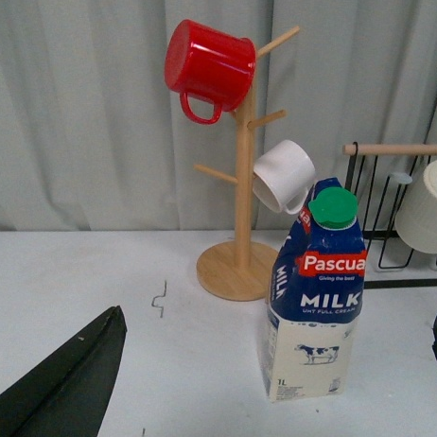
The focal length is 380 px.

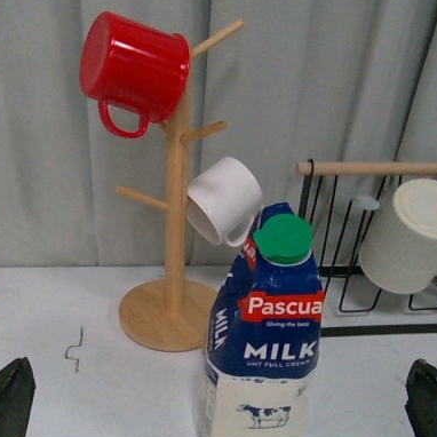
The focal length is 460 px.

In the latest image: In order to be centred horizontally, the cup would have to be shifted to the right.
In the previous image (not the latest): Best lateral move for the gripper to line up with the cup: right.
